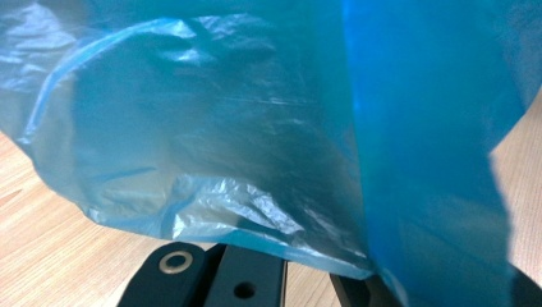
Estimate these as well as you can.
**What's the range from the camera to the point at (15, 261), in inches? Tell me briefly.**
From the viewpoint of this photo, the point at (15, 261) is 8 in away.

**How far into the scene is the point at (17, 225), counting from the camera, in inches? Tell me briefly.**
The point at (17, 225) appears at a camera distance of 9 in.

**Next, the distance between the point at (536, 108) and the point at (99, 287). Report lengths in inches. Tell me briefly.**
The real-world distance between the point at (536, 108) and the point at (99, 287) is approximately 18 in.

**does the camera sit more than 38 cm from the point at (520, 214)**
no

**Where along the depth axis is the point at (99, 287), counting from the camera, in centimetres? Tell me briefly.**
The estimated depth of the point at (99, 287) from the camera is 20 cm.

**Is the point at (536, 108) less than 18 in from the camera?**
yes

